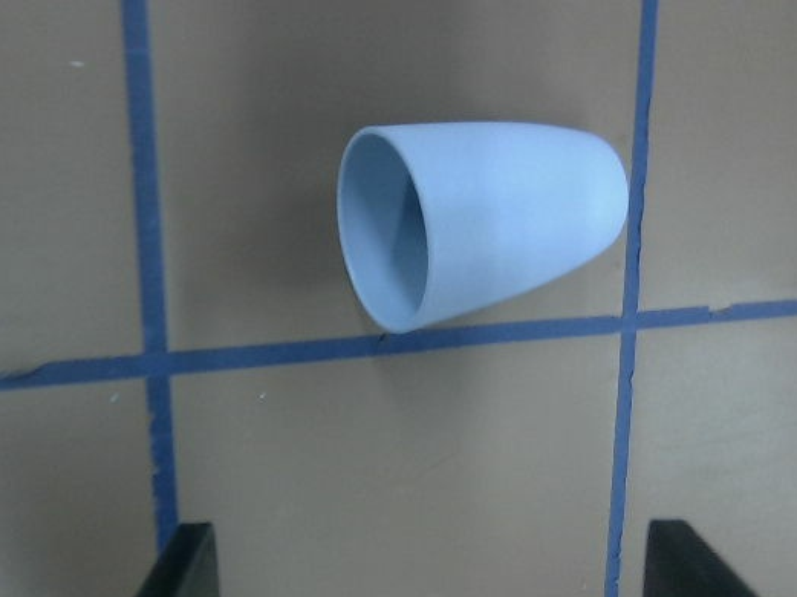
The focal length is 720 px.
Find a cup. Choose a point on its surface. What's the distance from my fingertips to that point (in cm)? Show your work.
Where the fingertips would meet: at (429, 538), depth ≈ 15.9 cm
Cup: at (462, 215), depth ≈ 24.7 cm
Forward = object depth − fingertip depth = 24.7 − 15.9 = 8.8 cm
Right of the fingertips ≈ 1.8 cm
Down from the fingertips ≈ -9.0 cm
Total distance = √(forward² + right² + down²) = √(8.8² + 1.8² + (-9.0)²) = 12.7 cm
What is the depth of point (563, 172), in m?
0.275
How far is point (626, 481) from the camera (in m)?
0.396
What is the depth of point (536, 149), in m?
0.270
